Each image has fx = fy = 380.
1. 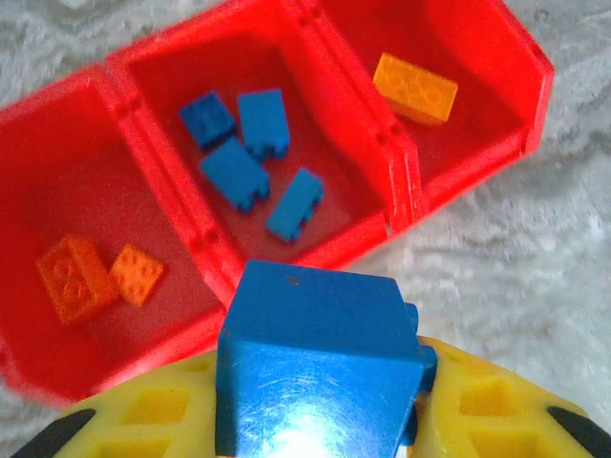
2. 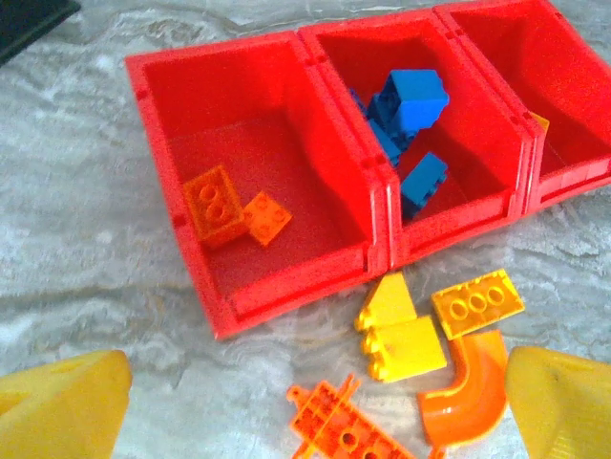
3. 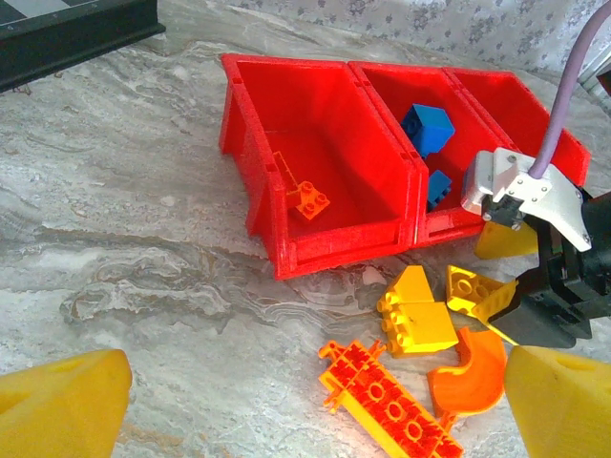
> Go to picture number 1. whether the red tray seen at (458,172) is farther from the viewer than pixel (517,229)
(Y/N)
N
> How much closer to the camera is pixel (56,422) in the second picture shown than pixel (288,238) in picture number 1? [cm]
18.4 cm
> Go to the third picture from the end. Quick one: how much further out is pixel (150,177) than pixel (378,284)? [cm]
12.0 cm
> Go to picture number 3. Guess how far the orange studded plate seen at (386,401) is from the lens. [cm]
24.9 cm
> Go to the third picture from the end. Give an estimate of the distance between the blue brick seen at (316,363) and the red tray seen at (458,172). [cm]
22.7 cm
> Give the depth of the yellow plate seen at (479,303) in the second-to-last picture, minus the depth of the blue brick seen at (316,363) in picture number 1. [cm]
19.7 cm
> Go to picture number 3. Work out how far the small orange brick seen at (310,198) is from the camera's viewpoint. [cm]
33.0 cm
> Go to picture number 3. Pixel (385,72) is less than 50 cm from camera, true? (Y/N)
Y
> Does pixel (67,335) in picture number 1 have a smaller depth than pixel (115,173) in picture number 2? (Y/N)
Y
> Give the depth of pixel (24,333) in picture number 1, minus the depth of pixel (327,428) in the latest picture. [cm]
-3.8 cm
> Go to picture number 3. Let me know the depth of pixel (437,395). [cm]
26.7 cm
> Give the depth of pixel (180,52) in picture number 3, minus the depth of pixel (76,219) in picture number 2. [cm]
14.5 cm
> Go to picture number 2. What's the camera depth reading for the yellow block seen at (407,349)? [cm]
23.2 cm
